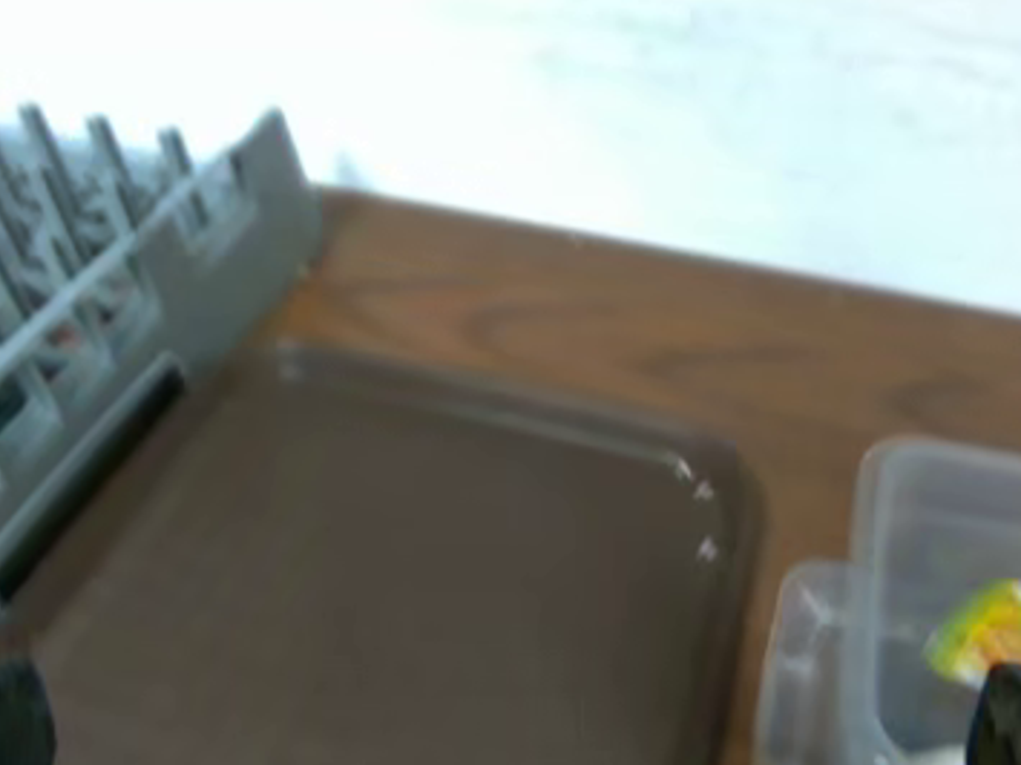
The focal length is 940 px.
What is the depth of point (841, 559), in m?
0.42
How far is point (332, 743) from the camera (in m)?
0.37
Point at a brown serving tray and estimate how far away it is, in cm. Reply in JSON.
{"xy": [375, 616], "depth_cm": 41.1}
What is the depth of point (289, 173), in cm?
56.1
